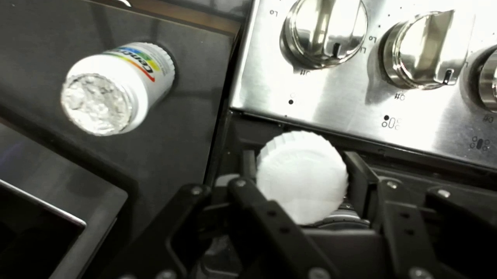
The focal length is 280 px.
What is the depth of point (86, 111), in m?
0.18
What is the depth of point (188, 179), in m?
0.32
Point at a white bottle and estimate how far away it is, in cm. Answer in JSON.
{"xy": [120, 87], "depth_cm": 17.1}
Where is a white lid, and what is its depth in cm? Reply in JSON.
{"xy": [303, 184], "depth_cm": 15.9}
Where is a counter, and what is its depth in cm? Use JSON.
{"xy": [184, 131], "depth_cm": 29.3}
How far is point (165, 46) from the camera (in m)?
0.26
